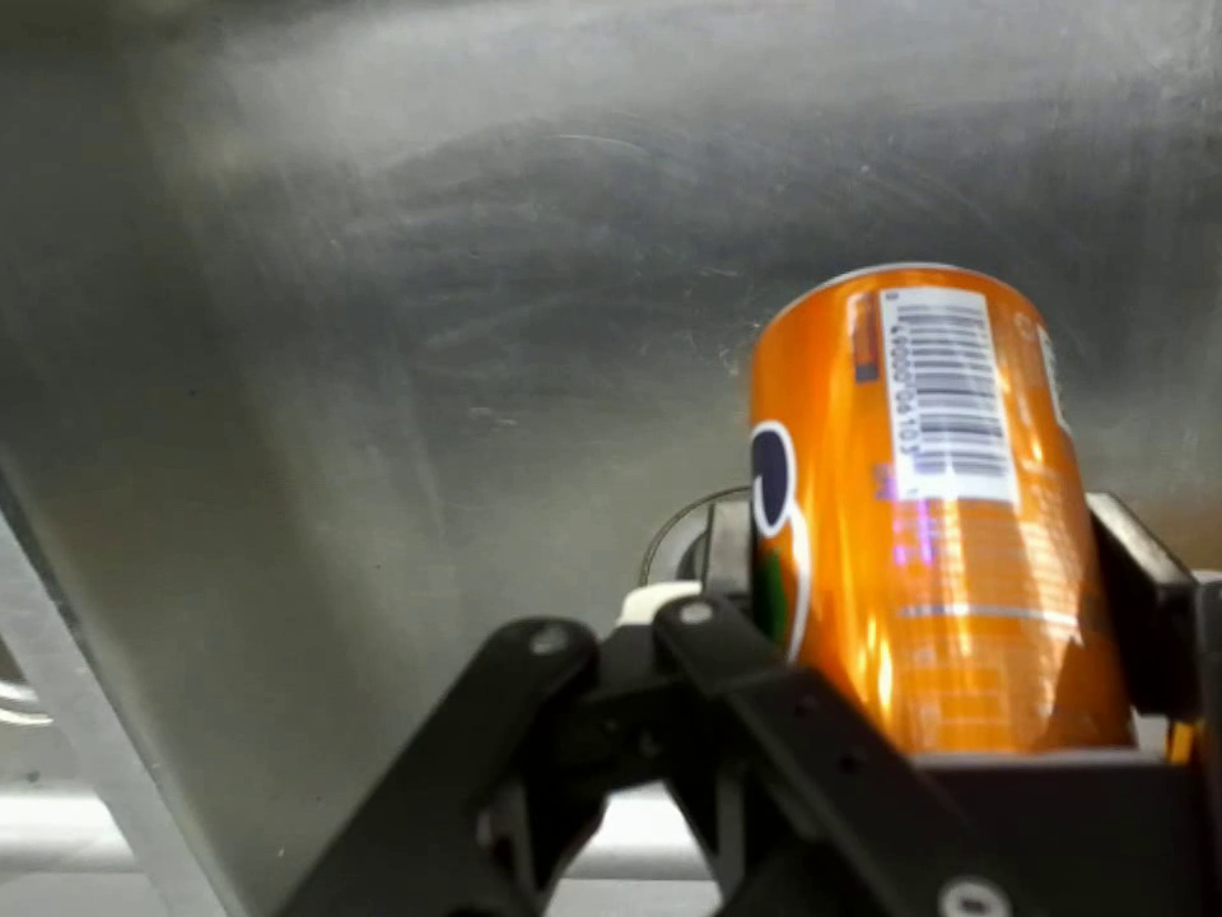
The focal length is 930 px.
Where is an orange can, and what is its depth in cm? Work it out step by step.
Position in the image: (937, 510)
Endpoints: (753, 561), (1081, 488)
Size in pixels = √((1081 − 753)² + (561 − 488)²) = 336 px
True size ≈ 5.3 cm
Distance from the camera = focal length × true size / size in pixels = 930 × 5.3 / 336 = 14.7 cm
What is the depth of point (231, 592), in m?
0.32
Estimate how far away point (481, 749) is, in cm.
9.7
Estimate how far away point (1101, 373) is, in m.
0.32
